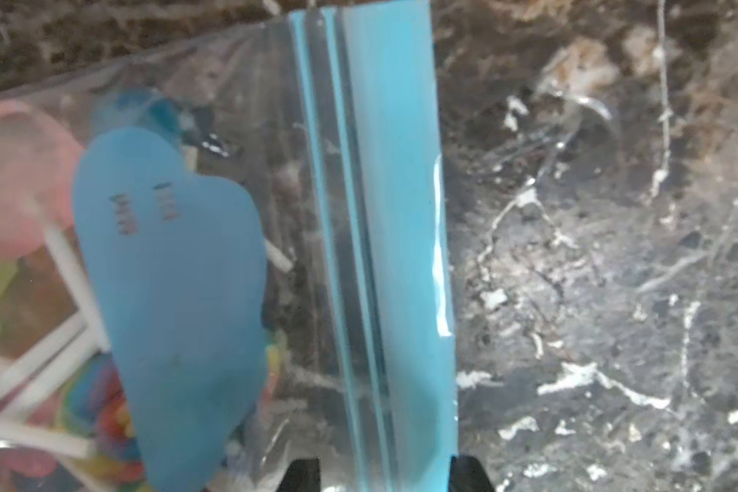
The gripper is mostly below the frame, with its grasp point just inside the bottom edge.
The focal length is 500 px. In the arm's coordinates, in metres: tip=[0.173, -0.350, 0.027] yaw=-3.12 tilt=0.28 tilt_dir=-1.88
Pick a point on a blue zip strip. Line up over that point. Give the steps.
Blue zip strip: at (384, 223)
Going straight down, the gripper lands at: (374, 438)
Offset right in the picture ~ 0.001 m
Offset up in the picture ~ 0.046 m
Picture right, in the arm's axes = (cos(yaw), sin(yaw)) = (cos(-3.12), sin(-3.12)) = (-1.000, -0.022)
Picture up, in the arm's axes = (-sin(yaw), cos(yaw)) = (0.022, -1.000)
Move = offset right * picture right + offset up * picture up = 0.001 * (-1.000, -0.022) + 0.046 * (0.022, -1.000) = (0.000, -0.046) m
Target = tip + move = (0.173, -0.350) + (0.000, -0.046) = (0.173, -0.396) m
Length of the move = sqrt(0.000**2 + (-0.046)**2) = 0.046 m
Already lined up (within 0.02 m)? 0.046 >= 0.02, so no
